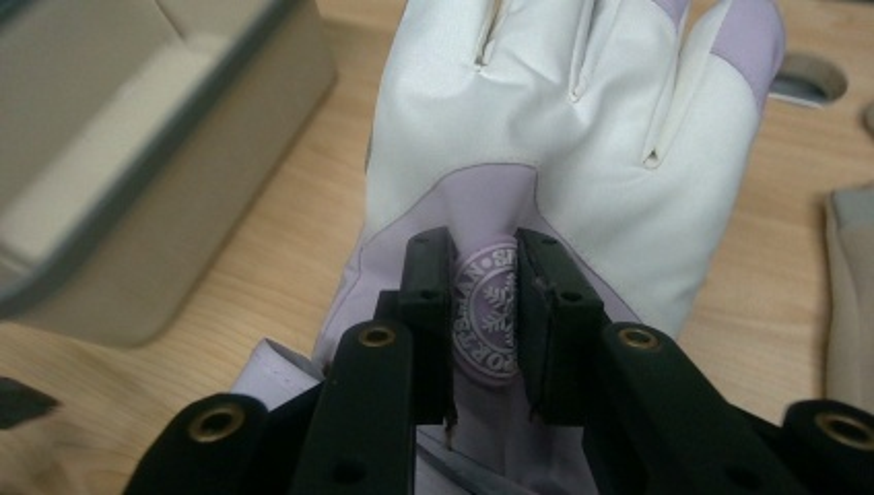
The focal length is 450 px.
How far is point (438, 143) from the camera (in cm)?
11.6
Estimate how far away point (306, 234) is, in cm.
27.7
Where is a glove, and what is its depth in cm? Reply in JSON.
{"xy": [565, 124], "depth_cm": 12.1}
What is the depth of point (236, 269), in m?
0.271
